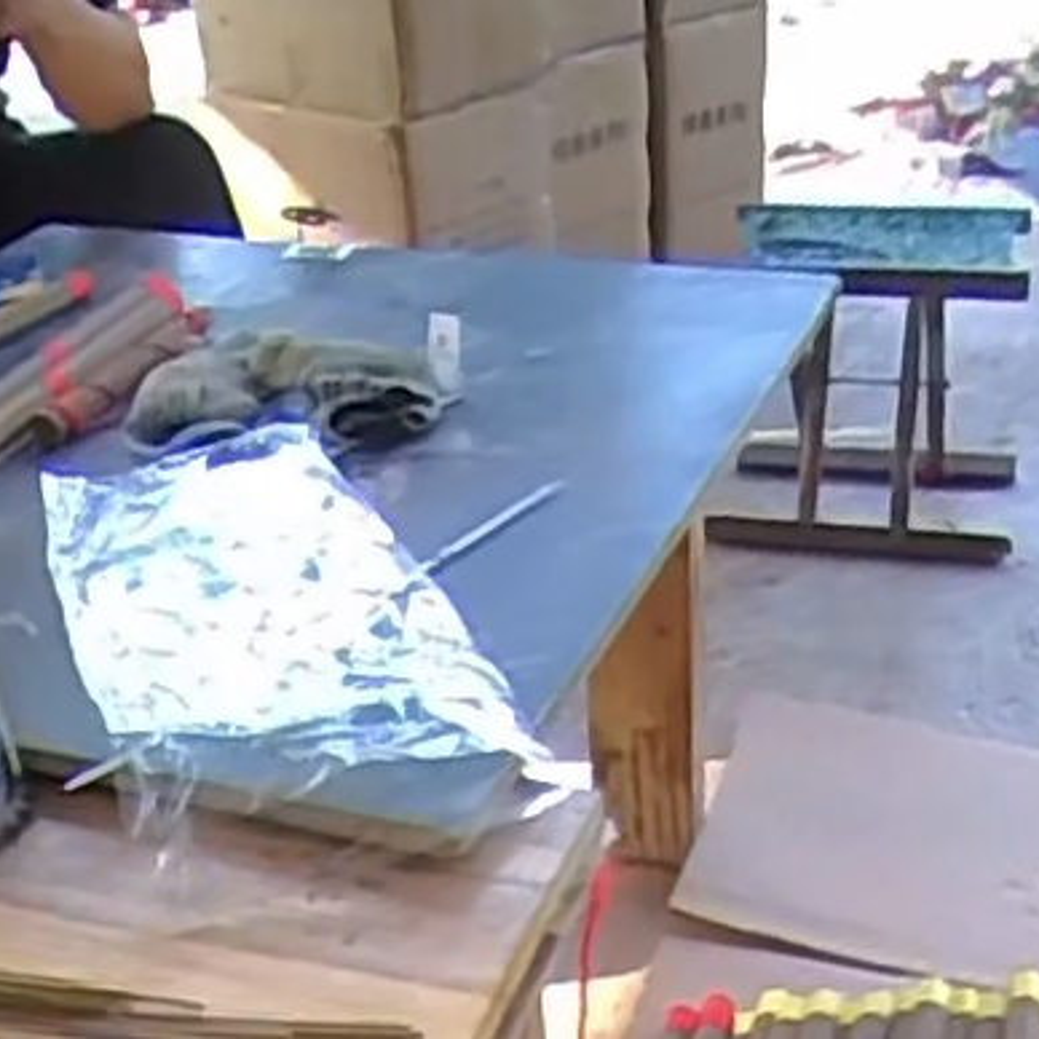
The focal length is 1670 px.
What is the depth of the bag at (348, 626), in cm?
80.7
